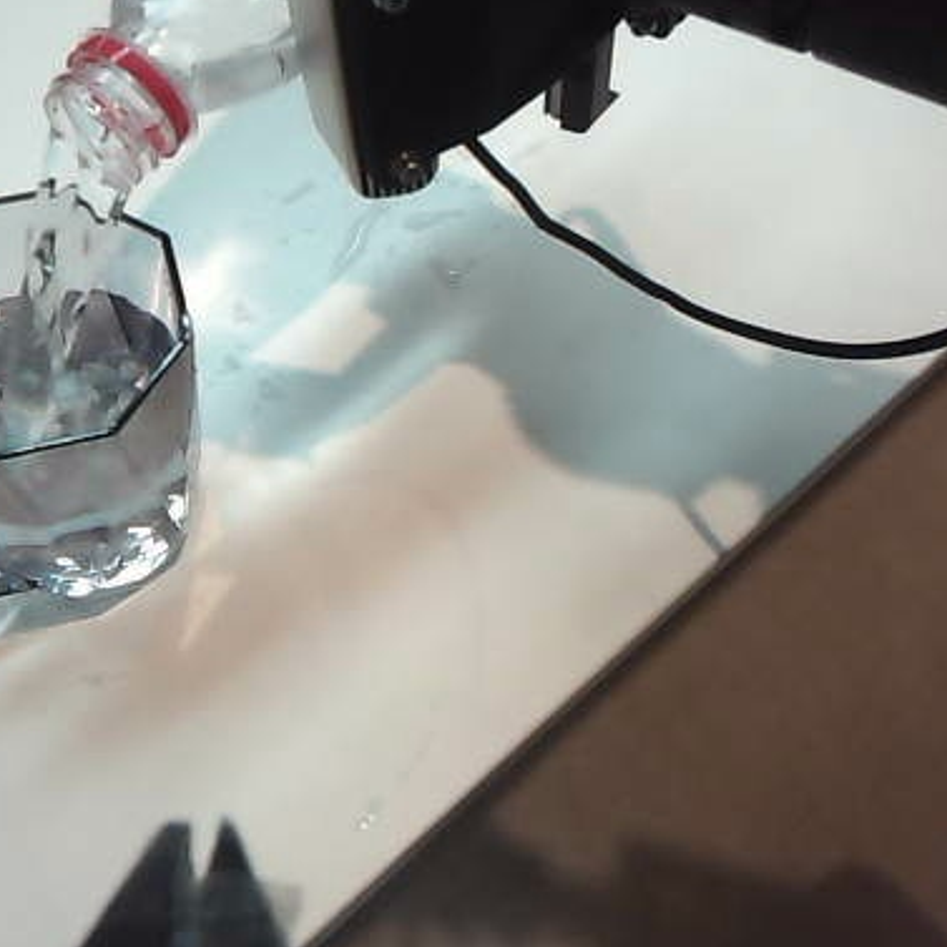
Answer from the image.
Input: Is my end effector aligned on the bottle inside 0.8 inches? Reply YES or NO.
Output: NO.
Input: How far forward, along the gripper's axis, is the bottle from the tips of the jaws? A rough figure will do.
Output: 8 inches.
